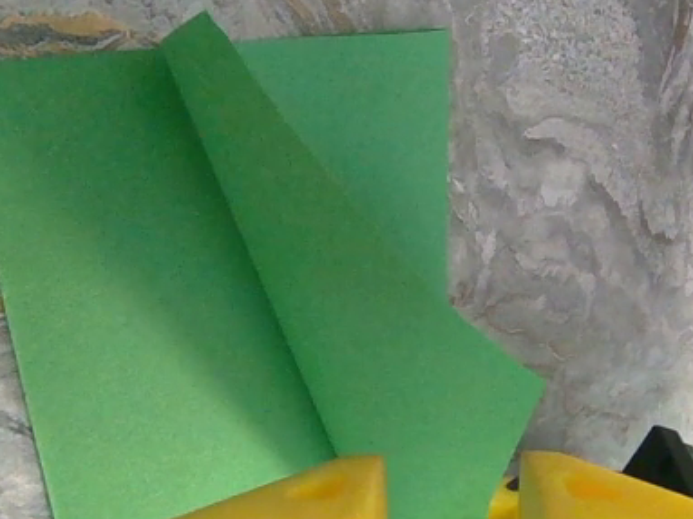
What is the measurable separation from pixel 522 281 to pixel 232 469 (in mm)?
101

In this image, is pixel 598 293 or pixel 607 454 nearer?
pixel 598 293

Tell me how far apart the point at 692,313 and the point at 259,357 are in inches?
9.29

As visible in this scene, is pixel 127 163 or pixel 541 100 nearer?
pixel 127 163

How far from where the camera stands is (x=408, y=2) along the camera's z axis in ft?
0.50

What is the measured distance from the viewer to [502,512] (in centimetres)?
19.7

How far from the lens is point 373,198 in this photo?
160 mm

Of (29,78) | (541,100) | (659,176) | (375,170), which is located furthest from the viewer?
(659,176)

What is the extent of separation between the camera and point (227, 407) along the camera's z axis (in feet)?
0.48

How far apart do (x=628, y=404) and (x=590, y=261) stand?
83 millimetres

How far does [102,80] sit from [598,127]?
0.508 ft

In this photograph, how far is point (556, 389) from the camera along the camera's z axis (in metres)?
0.24

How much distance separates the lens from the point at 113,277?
0.12 m

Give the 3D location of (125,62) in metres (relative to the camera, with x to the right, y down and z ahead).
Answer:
(-0.035, -0.032, 0.117)

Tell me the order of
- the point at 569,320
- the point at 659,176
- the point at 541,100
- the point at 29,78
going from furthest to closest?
the point at 659,176, the point at 569,320, the point at 541,100, the point at 29,78

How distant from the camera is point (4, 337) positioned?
117 mm

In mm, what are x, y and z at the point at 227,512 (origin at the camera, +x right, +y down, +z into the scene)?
(-12, 26, 77)

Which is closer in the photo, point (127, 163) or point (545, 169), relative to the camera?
point (127, 163)

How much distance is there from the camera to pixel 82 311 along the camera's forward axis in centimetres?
12.3

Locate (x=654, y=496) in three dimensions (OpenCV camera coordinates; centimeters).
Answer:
(3.2, 2.5, 7.3)

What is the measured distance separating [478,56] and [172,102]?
82 mm

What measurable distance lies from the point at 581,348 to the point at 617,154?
6.8 centimetres

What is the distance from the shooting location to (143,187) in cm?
12.5
